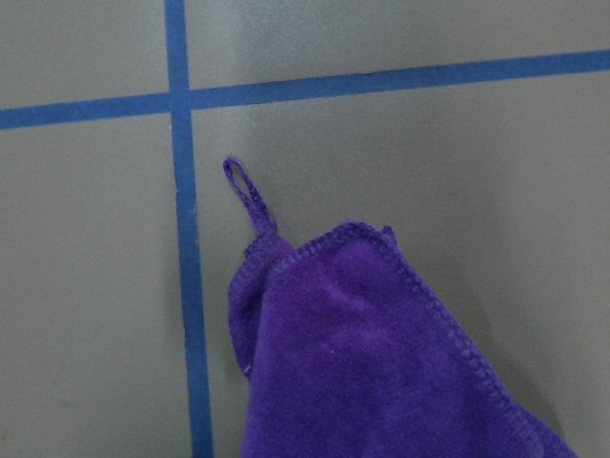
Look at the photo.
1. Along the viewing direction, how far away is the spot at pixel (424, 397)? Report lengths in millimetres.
about 171 mm
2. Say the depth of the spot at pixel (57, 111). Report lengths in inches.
about 8.5 in
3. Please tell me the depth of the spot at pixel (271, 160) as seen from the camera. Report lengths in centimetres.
about 21.2 cm
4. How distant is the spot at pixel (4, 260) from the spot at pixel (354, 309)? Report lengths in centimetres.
about 16.9 cm
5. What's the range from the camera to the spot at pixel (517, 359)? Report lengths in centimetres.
about 20.4 cm
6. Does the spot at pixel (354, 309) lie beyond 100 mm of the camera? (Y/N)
Y
